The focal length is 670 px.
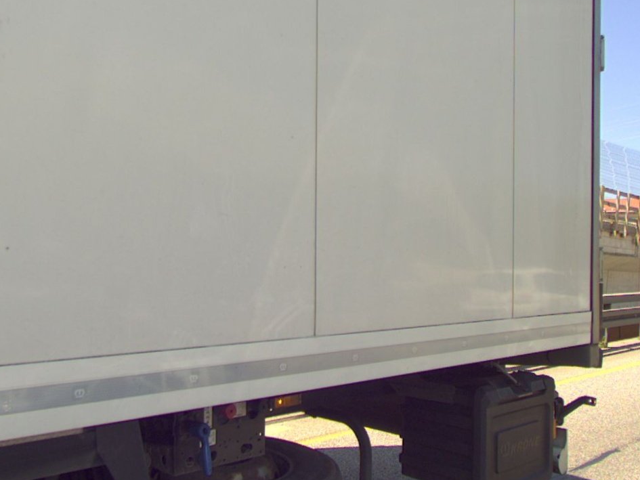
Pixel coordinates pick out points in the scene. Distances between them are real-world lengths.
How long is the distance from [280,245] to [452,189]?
111 centimetres

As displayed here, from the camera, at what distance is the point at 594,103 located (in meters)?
3.53

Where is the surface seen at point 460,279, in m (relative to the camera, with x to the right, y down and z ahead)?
(0.54, 0.15, 2.66)

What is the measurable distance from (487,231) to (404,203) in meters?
0.55

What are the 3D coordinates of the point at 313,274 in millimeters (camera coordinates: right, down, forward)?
(-21, 103, 2079)

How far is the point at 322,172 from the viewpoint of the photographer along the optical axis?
1.83 metres

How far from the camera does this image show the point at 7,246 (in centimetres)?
140

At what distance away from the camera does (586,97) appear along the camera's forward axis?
3.45m

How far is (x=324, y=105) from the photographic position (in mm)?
1803

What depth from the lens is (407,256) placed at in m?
2.30

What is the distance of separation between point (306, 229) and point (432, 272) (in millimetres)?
881

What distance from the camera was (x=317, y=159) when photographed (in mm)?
1805

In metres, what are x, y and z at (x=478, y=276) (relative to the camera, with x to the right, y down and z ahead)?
(0.62, 0.14, 2.73)

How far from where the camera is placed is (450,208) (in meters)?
2.59

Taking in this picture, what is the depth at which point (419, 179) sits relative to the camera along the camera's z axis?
2473mm

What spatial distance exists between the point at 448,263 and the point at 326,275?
65 centimetres

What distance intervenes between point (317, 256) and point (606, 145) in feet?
7.60
